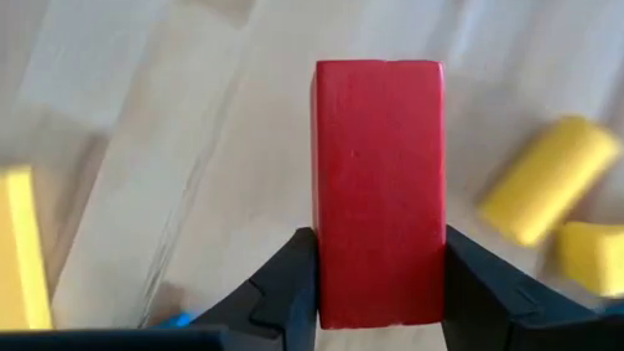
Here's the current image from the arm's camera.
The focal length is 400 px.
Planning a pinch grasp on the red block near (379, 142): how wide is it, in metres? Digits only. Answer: 0.030
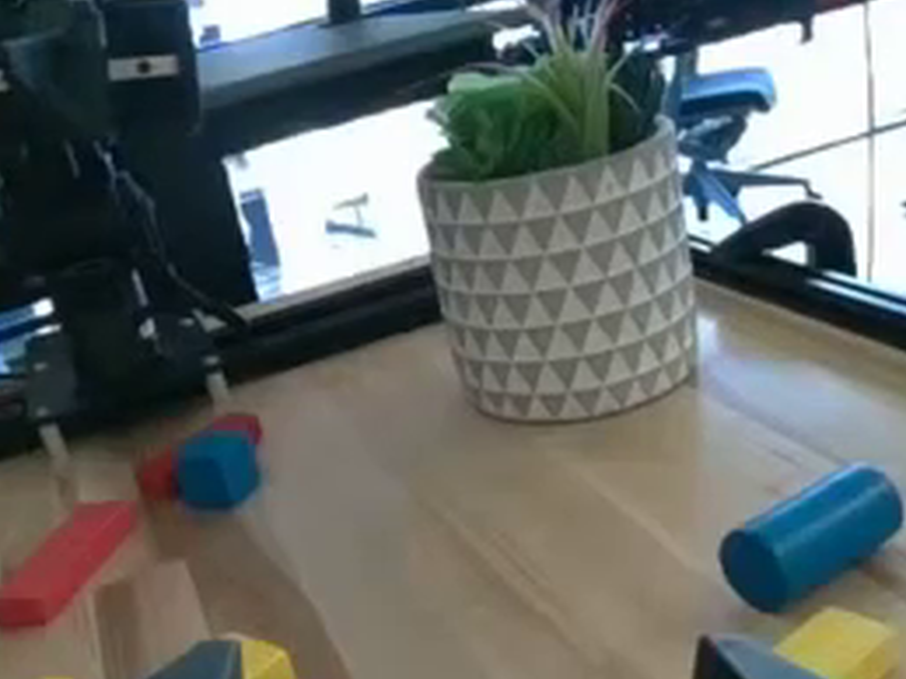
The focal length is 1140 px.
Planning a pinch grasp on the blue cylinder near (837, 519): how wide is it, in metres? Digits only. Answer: 0.031
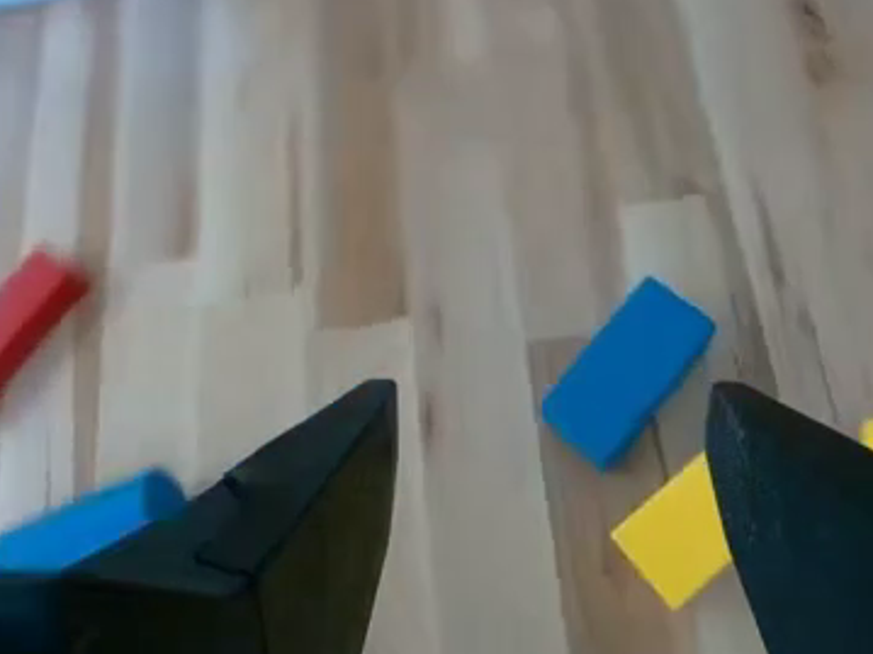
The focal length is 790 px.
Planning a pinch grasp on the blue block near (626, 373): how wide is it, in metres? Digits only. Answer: 0.030
